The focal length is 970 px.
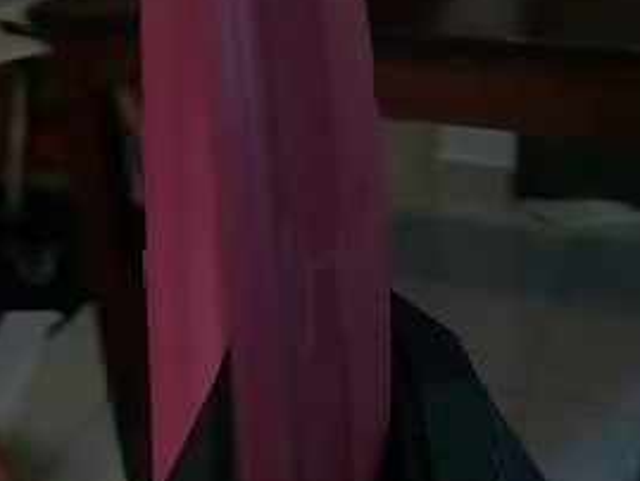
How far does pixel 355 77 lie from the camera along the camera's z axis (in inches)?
3.32

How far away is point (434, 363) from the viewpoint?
85mm

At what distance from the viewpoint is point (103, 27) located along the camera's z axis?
0.736 metres

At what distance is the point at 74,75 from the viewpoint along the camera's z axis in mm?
764

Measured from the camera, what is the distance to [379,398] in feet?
0.261

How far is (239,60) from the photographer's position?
0.063 m

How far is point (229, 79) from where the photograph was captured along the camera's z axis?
0.207 ft

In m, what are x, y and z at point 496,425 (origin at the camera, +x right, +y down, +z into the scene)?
(0.014, 0.015, 0.081)

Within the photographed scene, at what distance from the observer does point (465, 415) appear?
80mm

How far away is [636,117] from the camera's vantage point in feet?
1.938
